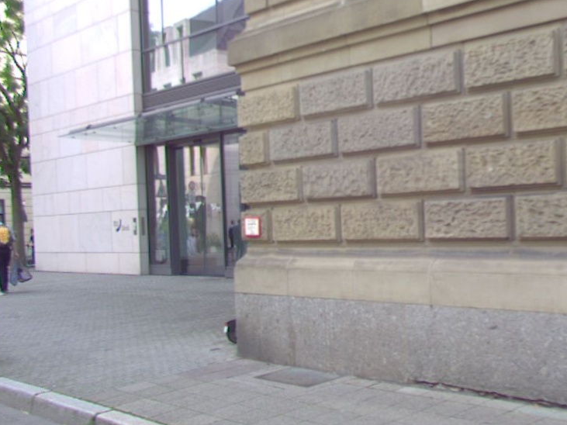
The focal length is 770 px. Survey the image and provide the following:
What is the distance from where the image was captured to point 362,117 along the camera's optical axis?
691 cm

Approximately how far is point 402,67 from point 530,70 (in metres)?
1.29

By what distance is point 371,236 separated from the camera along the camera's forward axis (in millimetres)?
6895

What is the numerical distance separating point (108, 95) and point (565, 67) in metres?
18.5

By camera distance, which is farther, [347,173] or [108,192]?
[108,192]

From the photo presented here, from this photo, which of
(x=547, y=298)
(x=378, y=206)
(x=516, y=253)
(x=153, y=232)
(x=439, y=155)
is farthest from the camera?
(x=153, y=232)

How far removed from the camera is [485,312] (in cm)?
577

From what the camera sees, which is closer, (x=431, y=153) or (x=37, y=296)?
(x=431, y=153)

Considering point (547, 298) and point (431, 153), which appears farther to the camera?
point (431, 153)

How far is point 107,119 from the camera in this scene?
73.9 feet

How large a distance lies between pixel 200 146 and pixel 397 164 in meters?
13.5

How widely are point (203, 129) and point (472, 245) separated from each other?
518 inches

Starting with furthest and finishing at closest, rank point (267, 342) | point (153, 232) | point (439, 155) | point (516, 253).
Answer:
point (153, 232), point (267, 342), point (439, 155), point (516, 253)

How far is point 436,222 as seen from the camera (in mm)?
6270

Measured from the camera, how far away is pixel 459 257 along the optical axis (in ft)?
19.9

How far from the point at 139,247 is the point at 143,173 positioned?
1.90 m

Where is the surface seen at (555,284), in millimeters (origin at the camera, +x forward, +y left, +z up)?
(5289, -1940, -497)

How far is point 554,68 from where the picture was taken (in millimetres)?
5321

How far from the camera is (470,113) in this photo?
5.98 m

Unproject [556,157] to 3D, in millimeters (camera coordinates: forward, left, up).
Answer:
(5346, -1960, 387)

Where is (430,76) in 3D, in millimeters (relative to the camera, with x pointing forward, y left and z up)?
(6277, -1212, 1089)

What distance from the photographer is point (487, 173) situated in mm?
5846

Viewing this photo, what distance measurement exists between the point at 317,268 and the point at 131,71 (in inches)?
598
